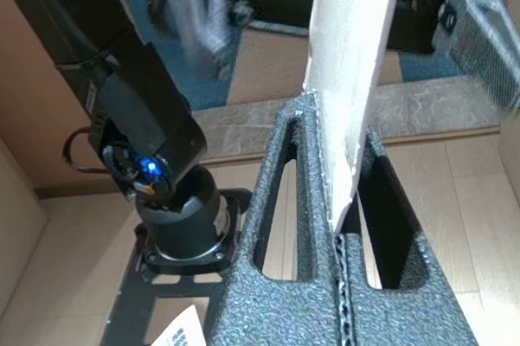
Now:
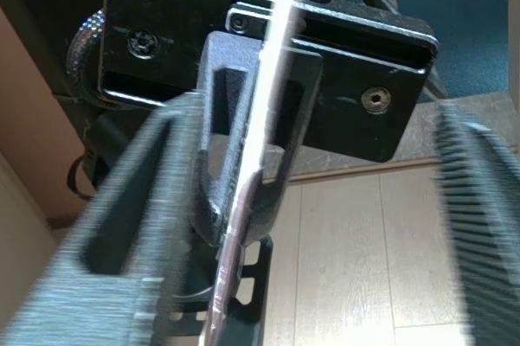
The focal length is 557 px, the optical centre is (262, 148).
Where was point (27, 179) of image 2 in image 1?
[16, 149]
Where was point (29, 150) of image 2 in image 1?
[19, 120]
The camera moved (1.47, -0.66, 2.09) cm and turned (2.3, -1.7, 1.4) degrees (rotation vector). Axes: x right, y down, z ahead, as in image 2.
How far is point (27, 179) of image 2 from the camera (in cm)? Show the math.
Same point in image 1: (16, 149)
Lens distortion: small
Without the rotation = (16, 149) rotated by (-2.3, 1.7, -1.4) degrees = (36, 177)
Parallax in x = 36 - 27 = 9 px, too small to triangulate
Estimated depth ≈ 138.3 cm
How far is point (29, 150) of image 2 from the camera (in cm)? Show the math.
Same point in image 1: (19, 120)
Lens distortion: small
Without the rotation = (19, 120) rotated by (-2.3, 1.7, -1.4) degrees = (38, 148)
Parallax in x = 38 - 29 = 9 px, too small to triangulate
Estimated depth ≈ 133.1 cm
